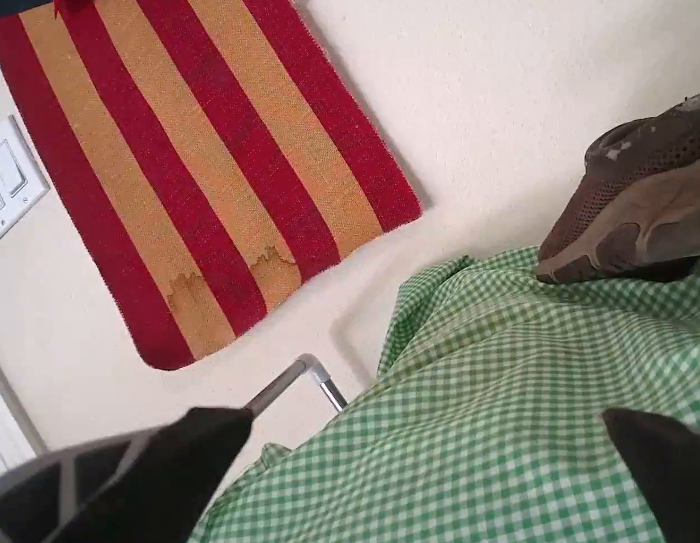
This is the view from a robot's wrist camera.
The point at (590, 526) is how far from the camera?
A. 4.2 centimetres
B. 8.5 centimetres
C. 2.1 centimetres
D. 17.2 centimetres
D.
Determine whether the point at (568, 525) is positioned farther from the camera than the point at (340, 432).
A. Yes
B. No
B.
From the point at (683, 445), how far is the point at (38, 369)?
A. 51.9 centimetres
B. 76.9 centimetres
B.
How far does the camera sit from the point at (518, 496)?
A. 2.1 centimetres
B. 9.1 centimetres
C. 4.4 centimetres
D. 18.7 centimetres
D.
From this vantage point, how far off is the point at (38, 369)?
A. 103.2 centimetres
B. 69.9 centimetres
B.
